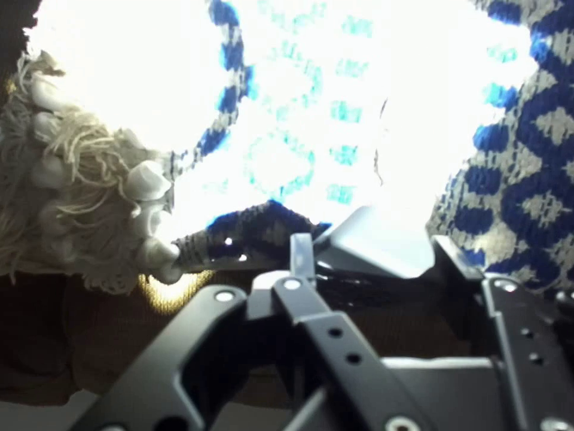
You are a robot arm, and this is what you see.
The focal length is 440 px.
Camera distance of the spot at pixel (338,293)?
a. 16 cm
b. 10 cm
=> a. 16 cm
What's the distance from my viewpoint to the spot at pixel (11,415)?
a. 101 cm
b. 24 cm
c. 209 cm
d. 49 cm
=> d. 49 cm
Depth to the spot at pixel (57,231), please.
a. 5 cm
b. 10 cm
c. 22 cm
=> c. 22 cm
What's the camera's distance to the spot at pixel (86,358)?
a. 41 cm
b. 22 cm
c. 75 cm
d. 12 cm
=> a. 41 cm
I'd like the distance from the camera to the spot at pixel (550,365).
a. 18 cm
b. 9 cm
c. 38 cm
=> b. 9 cm
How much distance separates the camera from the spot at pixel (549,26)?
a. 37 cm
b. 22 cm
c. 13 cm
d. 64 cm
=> b. 22 cm
